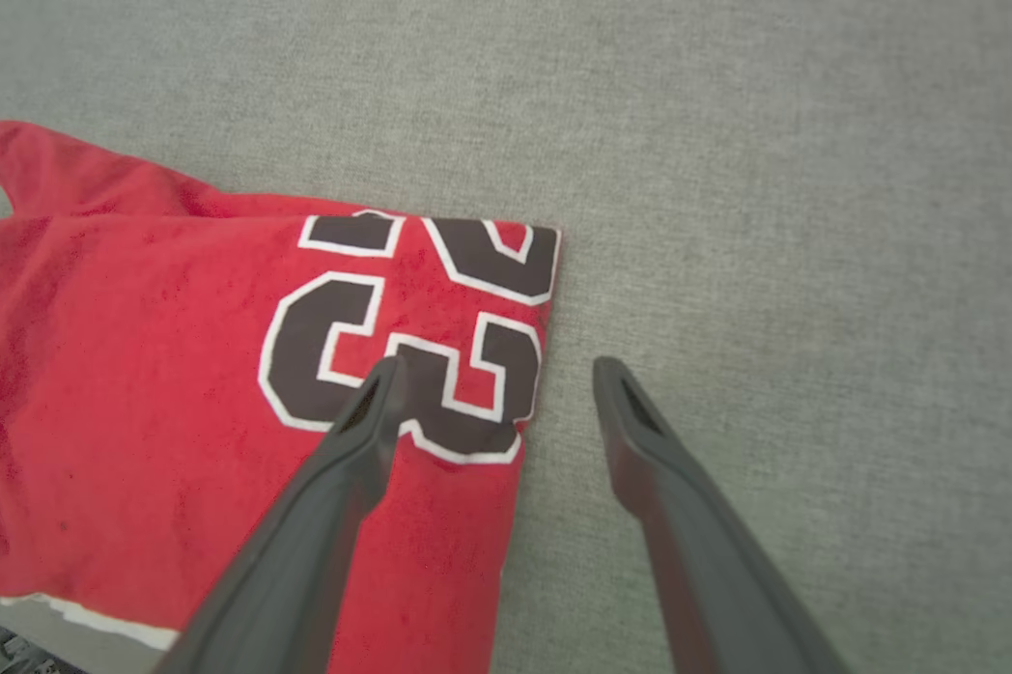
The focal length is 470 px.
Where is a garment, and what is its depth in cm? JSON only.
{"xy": [135, 331], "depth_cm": 13.9}
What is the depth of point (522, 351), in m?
0.141
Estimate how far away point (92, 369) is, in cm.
13.9
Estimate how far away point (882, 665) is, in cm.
12.8
